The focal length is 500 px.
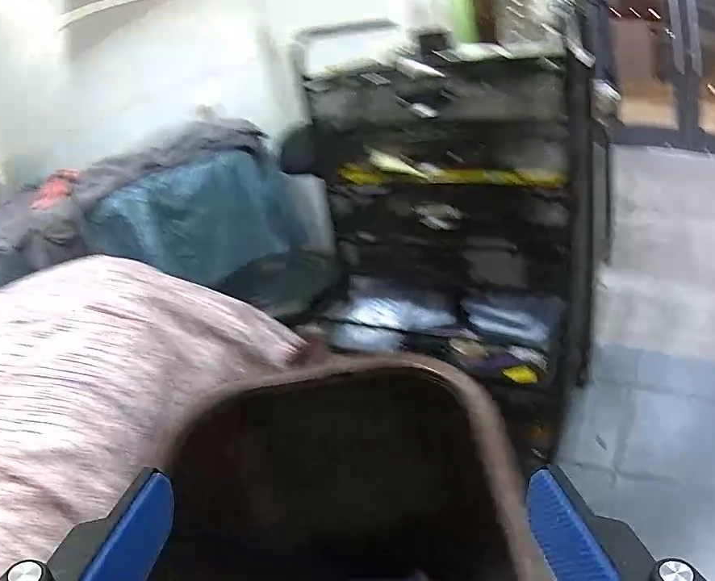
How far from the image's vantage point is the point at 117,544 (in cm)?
7.8

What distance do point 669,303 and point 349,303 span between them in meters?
1.37

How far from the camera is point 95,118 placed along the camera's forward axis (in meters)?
1.71

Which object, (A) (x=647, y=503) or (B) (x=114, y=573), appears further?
(A) (x=647, y=503)

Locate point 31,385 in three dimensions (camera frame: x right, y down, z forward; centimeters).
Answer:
(-21.6, 5.8, 27.4)

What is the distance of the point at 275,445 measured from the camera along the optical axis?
338 millimetres

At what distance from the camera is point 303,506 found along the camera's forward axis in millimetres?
368

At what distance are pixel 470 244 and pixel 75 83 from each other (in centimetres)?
184.0

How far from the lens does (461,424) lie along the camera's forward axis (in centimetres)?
28.6

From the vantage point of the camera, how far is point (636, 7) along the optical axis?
2.92 m

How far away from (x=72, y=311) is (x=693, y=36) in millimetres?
4168

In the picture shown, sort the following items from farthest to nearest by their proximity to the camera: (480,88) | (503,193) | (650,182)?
(650,182) → (503,193) → (480,88)

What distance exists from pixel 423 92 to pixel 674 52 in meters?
3.71

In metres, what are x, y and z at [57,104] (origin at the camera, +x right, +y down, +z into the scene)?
(-1.313, -0.860, 1.804)

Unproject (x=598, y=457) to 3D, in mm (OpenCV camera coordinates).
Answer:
(542, 363, 972)

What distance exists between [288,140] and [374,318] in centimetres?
54.7

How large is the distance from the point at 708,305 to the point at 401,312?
1420 millimetres

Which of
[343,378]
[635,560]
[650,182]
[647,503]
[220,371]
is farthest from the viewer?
[650,182]

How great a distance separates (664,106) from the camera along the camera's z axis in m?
3.19

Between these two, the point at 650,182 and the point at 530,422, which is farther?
the point at 650,182

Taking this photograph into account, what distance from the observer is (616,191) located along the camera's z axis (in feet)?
8.47

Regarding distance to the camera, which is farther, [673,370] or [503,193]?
[673,370]

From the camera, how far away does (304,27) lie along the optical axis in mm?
1105
